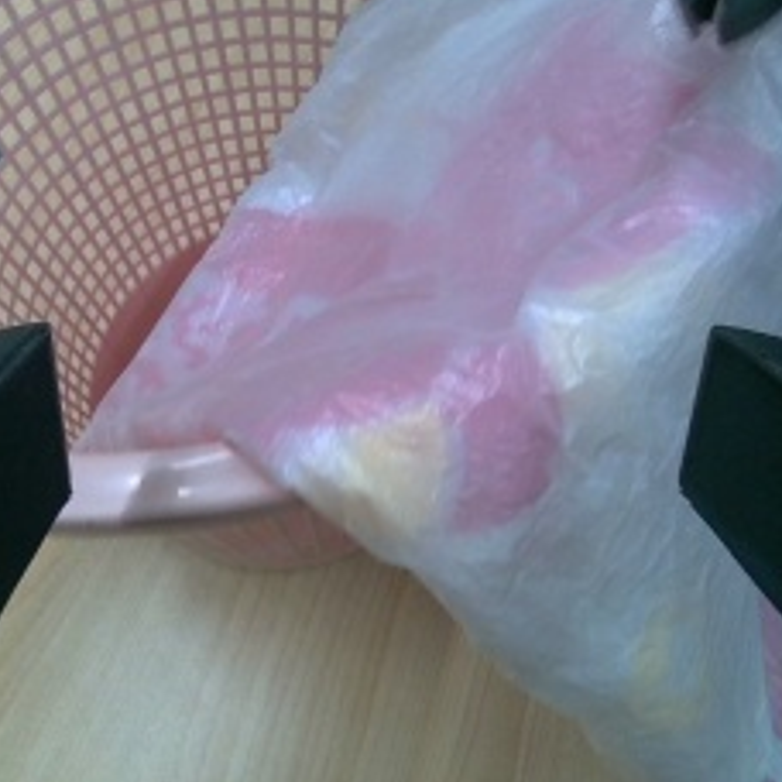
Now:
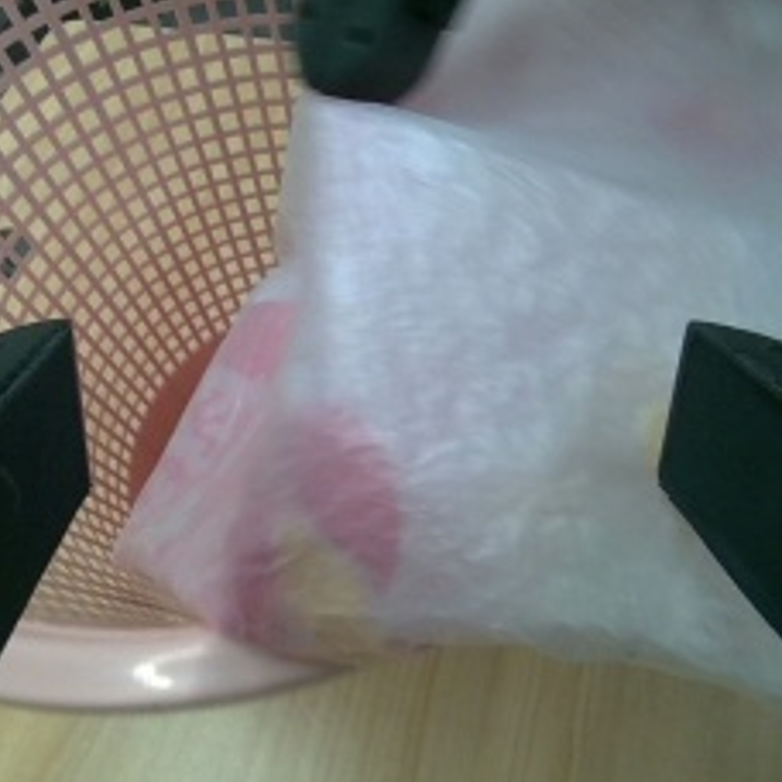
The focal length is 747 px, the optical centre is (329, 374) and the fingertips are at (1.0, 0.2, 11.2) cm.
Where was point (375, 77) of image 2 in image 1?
out of view
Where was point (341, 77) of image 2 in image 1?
out of view
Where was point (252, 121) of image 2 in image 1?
[254, 31]
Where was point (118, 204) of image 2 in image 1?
[92, 115]
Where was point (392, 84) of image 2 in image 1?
out of view
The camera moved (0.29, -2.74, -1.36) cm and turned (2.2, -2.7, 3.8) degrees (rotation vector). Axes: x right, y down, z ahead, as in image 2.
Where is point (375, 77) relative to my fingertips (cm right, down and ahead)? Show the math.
In image 1: out of view, so can't triangulate
Estimated depth ≈ 13.5 cm
Right of the camera = (x - centre x) · depth / focal length = (375 - 329) · 13.5 / 747 = 0.8 cm
Down from the camera = (y - centre y) · depth / focal length = (77 - 374) · 13.5 / 747 = -5.4 cm
Offset = (right, down, depth) - fingertips = (0.8, -5.4, 13.5) - (1.0, 0.2, 11.2) = (-0.2, -5.6, 2.3) cm
Between the fingers? no
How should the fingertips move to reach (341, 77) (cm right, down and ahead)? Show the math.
In image 1: out of view, so can't triangulate
Estimated depth ≈ 13.6 cm
Right of the camera = (x - centre x) · depth / focal length = (341 - 329) · 13.6 / 747 = 0.2 cm
Down from the camera = (y - centre y) · depth / focal length = (77 - 374) · 13.6 / 747 = -5.4 cm
Offset = (right, down, depth) - fingertips = (0.2, -5.4, 13.6) - (1.0, 0.2, 11.2) = (-0.8, -5.6, 2.4) cm
Between the fingers? no
